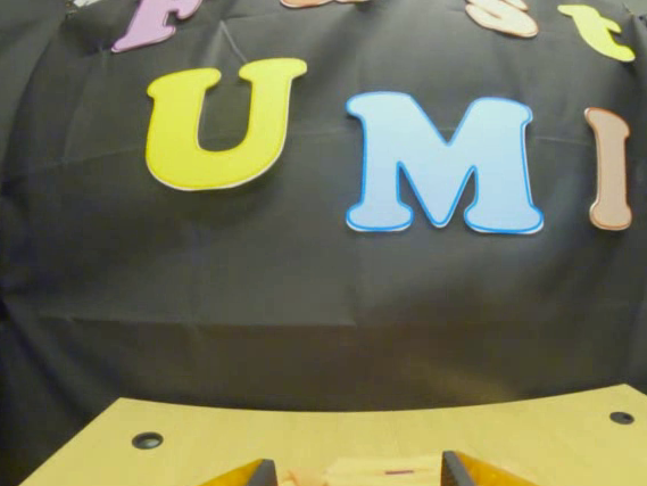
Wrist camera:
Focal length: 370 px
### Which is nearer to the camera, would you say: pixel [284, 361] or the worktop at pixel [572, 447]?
the worktop at pixel [572, 447]

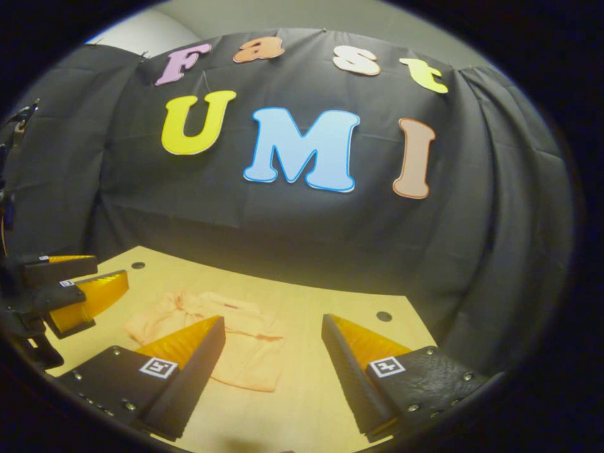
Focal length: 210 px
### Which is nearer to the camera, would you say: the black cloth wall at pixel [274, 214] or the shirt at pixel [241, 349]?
the shirt

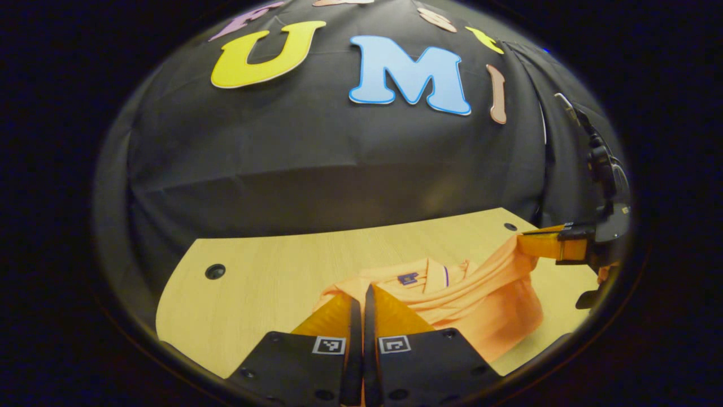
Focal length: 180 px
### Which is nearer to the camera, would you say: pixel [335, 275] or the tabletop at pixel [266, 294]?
the tabletop at pixel [266, 294]

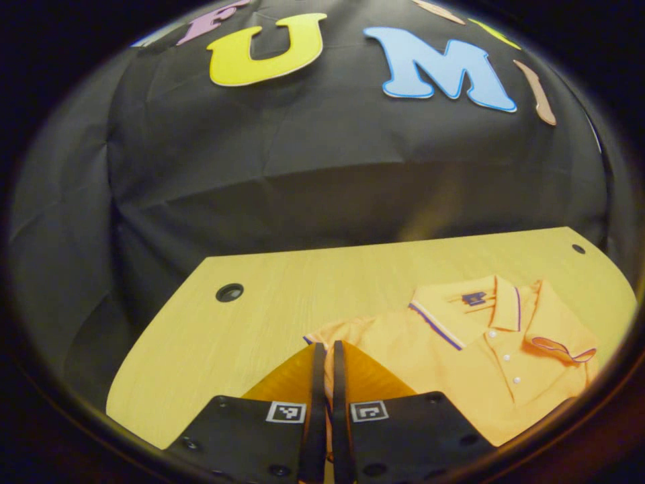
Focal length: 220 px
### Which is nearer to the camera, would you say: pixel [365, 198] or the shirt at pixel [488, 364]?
the shirt at pixel [488, 364]

